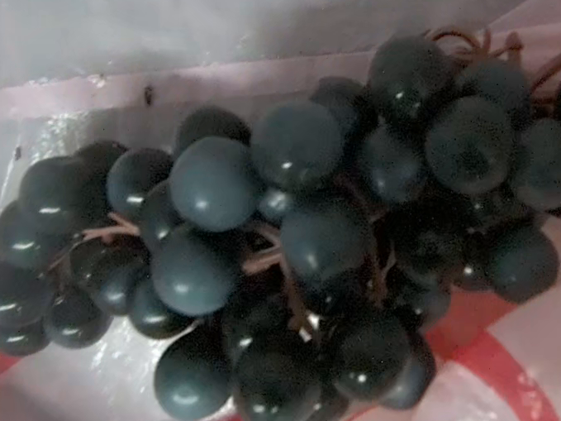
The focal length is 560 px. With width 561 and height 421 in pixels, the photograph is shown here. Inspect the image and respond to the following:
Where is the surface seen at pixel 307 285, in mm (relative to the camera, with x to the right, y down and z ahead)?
(7, 15, 124)

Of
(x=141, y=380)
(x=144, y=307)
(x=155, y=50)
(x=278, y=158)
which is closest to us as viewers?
(x=278, y=158)

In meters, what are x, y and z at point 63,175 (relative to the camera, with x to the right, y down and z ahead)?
(-0.052, -0.009, 0.156)

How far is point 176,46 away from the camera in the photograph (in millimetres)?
171

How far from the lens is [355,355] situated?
0.122 meters

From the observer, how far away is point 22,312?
172 mm

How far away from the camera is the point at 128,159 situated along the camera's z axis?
15.2cm

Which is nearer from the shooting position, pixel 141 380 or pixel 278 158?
pixel 278 158

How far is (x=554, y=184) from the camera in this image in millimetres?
106

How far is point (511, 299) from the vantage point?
125mm

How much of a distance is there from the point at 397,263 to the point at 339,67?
0.058 metres

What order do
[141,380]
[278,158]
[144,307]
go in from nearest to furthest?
[278,158]
[144,307]
[141,380]

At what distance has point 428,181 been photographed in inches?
4.62

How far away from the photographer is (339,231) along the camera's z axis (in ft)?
0.374

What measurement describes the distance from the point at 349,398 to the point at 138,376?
0.090 m

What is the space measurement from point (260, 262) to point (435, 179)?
4.3cm

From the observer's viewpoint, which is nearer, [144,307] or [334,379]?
[334,379]

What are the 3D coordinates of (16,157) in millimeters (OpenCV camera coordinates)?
(-79, -17, 195)

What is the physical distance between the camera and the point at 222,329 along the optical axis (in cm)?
14.1

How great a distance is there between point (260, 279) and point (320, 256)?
2.4 cm

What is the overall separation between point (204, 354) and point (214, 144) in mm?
48

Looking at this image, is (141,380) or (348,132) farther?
(141,380)

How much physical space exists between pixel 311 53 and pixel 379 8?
0.075 ft
